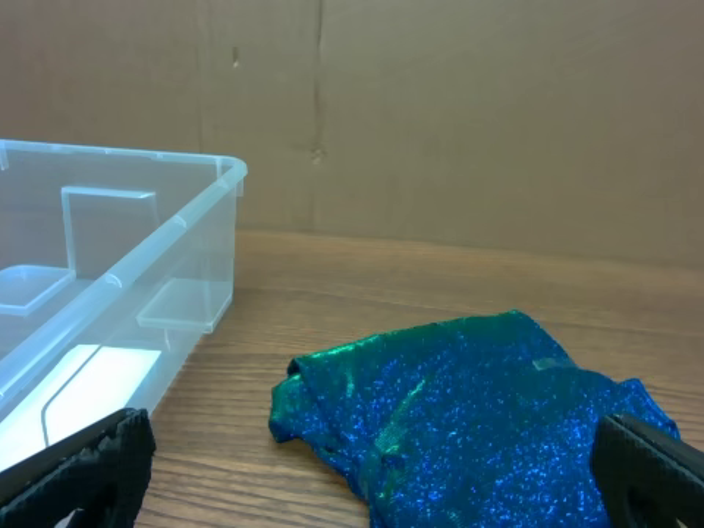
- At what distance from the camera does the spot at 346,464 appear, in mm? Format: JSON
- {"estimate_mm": 285}
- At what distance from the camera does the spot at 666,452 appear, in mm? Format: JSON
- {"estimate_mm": 71}
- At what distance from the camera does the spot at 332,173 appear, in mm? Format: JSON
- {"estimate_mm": 617}
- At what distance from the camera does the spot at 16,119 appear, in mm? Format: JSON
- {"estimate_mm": 625}
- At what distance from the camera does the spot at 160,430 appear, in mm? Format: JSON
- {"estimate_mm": 332}
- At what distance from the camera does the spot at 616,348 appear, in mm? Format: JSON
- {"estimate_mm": 437}
